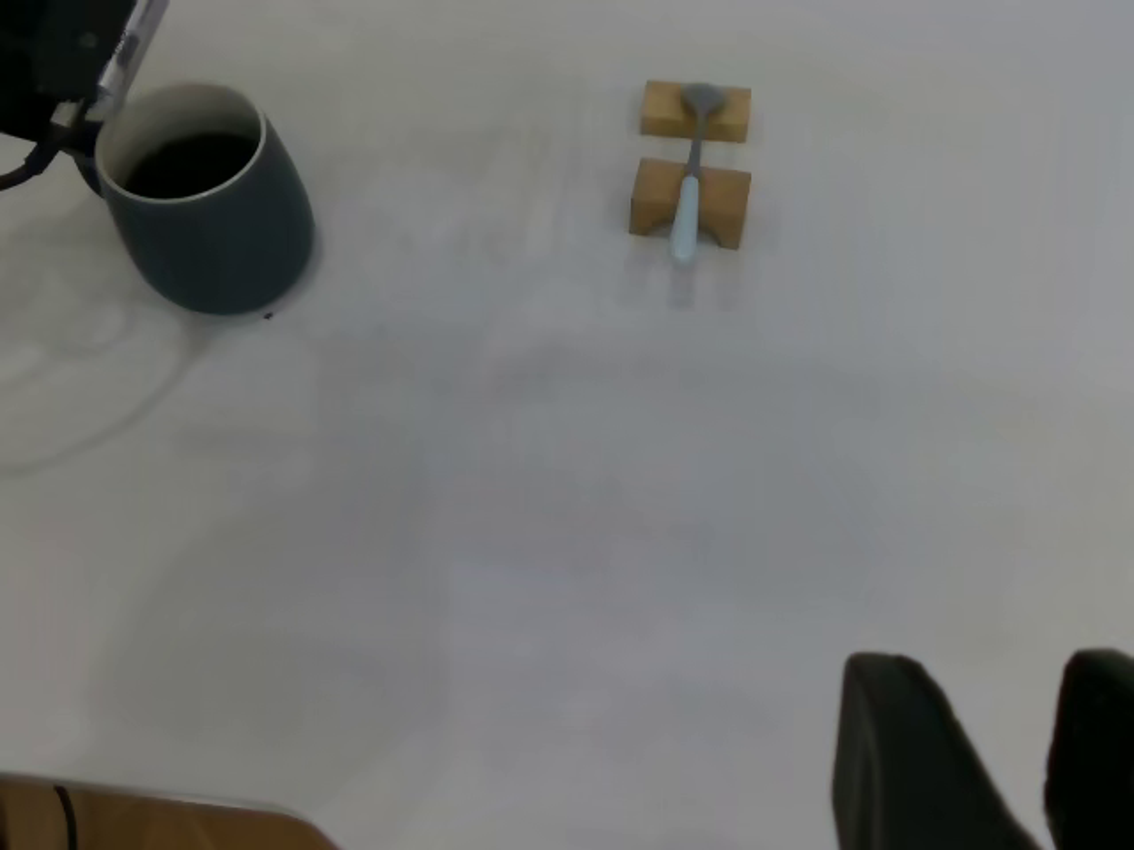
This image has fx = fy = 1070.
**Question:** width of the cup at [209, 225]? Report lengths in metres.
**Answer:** about 0.086 metres

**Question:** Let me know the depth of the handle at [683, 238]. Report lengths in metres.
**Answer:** about 0.543 metres

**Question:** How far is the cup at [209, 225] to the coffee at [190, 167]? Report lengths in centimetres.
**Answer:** about 5.9 centimetres

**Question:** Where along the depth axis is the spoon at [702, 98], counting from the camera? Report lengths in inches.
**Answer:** about 23.8 inches

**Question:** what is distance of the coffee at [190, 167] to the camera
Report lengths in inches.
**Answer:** about 21.3 inches

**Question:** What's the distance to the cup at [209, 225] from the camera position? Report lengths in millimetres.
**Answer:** about 500 millimetres

